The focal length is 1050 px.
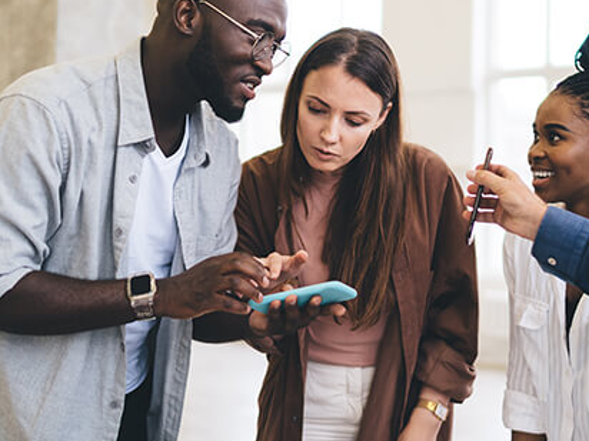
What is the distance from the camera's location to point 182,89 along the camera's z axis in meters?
2.14

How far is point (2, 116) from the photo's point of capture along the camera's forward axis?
1.93 metres

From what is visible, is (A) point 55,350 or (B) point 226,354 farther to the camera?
(B) point 226,354

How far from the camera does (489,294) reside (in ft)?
33.6

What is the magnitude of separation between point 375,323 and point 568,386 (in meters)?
0.51

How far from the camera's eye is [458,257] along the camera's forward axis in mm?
2497

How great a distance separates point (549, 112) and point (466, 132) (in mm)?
8325

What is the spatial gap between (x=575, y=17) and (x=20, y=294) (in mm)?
8913

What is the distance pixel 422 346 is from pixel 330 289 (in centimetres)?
64

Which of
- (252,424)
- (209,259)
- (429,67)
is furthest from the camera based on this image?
(429,67)

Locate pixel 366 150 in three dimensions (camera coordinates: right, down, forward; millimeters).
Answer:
(173, -167, 2499)

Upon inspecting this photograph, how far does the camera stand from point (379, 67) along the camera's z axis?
2.39 m

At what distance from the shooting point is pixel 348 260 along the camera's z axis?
2426mm

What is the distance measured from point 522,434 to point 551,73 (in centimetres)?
841

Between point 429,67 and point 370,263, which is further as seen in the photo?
point 429,67

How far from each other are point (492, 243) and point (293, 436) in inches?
334

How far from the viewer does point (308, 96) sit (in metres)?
2.40

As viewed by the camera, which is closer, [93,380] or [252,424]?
[93,380]

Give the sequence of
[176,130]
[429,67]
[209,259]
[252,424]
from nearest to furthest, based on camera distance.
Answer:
[209,259] < [176,130] < [252,424] < [429,67]

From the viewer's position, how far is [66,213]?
202 cm

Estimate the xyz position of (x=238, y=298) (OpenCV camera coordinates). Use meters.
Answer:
(-0.10, 0.14, 1.86)

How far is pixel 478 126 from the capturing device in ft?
34.3

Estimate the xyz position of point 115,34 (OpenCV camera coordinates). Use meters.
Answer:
(-0.79, -0.82, 4.69)
